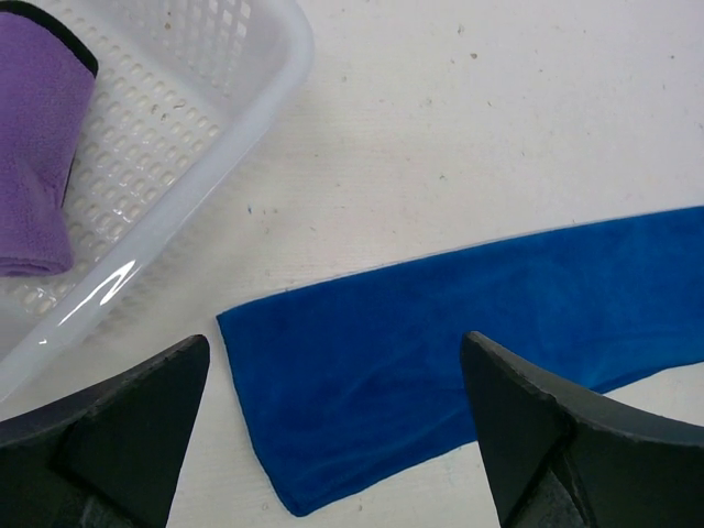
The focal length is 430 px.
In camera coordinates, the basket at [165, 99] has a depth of 299 millimeters.
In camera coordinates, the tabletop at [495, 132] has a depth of 378 millimeters.
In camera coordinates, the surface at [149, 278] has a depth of 283 millimeters.
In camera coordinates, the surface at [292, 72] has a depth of 221 millimeters.
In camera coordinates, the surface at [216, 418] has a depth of 280 millimeters.
